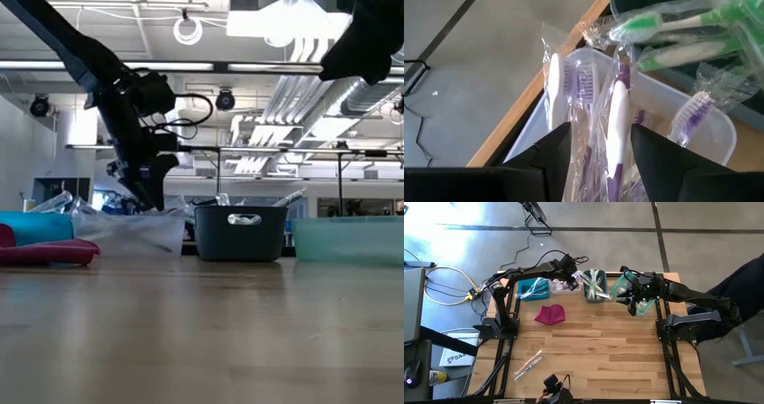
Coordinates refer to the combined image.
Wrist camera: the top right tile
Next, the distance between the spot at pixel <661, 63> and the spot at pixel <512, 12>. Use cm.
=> Approximately 140.1 centimetres.
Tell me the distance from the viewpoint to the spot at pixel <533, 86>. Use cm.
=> Maybe 19.0 centimetres.
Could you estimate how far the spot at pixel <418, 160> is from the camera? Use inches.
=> It's roughly 45.8 inches from the lens.
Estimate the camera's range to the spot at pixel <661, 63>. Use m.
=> Roughly 0.120 metres.
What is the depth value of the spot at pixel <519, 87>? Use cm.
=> It's 113.5 centimetres away.
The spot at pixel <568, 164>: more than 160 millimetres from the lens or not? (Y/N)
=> N
